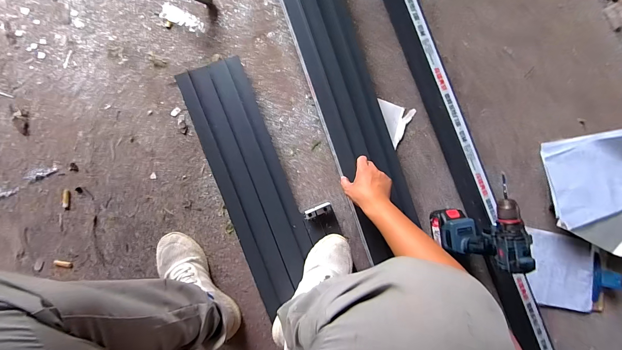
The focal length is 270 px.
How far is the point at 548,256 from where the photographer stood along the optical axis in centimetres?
80.8

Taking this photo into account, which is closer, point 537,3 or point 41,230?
point 41,230

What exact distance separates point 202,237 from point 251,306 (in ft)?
0.713

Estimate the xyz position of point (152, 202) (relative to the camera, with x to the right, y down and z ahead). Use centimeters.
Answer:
(-38.5, 6.7, 66.8)

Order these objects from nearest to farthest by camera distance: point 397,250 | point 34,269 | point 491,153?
point 397,250
point 34,269
point 491,153

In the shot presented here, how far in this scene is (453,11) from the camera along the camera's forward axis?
81.4cm

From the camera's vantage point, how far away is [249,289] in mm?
700

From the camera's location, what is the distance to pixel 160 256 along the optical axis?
64.2 cm

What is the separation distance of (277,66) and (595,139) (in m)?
0.906

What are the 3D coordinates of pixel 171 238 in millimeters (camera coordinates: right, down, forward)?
(-328, 150, 647)

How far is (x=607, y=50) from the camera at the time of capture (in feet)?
2.880

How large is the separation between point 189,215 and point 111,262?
208 millimetres

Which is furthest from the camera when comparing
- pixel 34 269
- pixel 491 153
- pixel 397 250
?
pixel 491 153

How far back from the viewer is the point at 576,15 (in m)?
0.851

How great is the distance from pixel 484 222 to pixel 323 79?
0.555 metres

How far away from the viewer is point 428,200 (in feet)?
2.533

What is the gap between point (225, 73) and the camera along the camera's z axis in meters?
0.648

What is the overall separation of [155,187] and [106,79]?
0.287 meters

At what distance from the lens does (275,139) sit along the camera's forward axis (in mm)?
717

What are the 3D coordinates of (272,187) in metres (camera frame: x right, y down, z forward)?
(-0.092, 0.030, 0.659)

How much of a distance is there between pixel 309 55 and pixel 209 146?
32.9 centimetres

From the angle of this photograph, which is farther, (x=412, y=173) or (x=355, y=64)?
(x=412, y=173)
